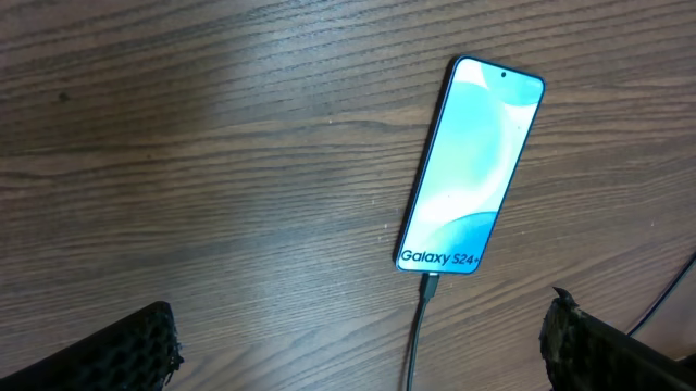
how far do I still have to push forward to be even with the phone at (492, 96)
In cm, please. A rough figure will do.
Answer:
17 cm
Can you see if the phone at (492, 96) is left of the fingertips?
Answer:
No
